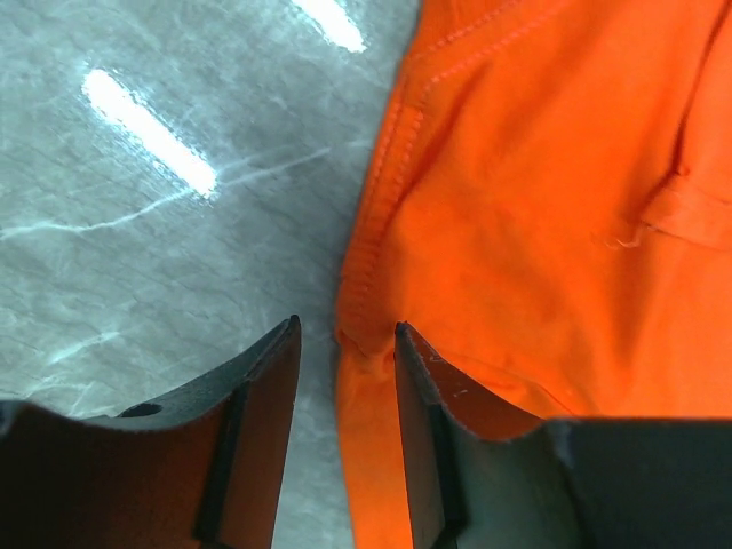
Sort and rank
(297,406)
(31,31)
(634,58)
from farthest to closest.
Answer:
(297,406) → (634,58) → (31,31)

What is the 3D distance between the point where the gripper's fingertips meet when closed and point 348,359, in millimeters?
27

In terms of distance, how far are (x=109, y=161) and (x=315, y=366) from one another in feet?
0.331

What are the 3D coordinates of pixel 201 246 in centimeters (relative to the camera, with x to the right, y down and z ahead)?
(-5.5, -1.0, 15.1)

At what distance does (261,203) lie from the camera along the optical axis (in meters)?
0.148

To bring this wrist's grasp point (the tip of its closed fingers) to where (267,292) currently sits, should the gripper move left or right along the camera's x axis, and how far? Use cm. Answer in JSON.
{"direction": "left", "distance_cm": 2.9}

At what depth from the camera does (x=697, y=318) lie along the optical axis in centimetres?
19.6

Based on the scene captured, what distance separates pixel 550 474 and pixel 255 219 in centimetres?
13.2

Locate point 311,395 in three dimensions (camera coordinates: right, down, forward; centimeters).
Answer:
(-2.2, 4.8, 18.3)

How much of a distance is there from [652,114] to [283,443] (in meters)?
0.160

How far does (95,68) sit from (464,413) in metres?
0.134

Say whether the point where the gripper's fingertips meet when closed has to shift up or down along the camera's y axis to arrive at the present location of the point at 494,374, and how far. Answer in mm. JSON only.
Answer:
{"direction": "down", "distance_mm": 22}

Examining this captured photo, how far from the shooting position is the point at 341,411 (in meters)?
0.184

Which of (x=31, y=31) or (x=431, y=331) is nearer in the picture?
(x=31, y=31)

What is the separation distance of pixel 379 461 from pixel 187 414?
0.143 metres

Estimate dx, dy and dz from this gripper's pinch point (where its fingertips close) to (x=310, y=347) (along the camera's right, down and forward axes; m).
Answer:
(-0.015, 0.009, 0.025)

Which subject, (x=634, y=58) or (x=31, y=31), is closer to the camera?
(x=31, y=31)

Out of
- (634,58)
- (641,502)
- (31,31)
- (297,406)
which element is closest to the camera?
(641,502)

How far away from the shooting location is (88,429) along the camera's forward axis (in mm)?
41

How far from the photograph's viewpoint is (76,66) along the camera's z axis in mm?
125

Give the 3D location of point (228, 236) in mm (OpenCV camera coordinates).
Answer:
(-46, -14, 151)

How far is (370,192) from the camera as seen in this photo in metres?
0.151

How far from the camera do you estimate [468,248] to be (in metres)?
0.162

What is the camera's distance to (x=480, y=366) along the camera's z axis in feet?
0.593

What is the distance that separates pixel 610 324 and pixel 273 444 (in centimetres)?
13.9

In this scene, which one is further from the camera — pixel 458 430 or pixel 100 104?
pixel 100 104

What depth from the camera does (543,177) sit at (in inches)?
6.11
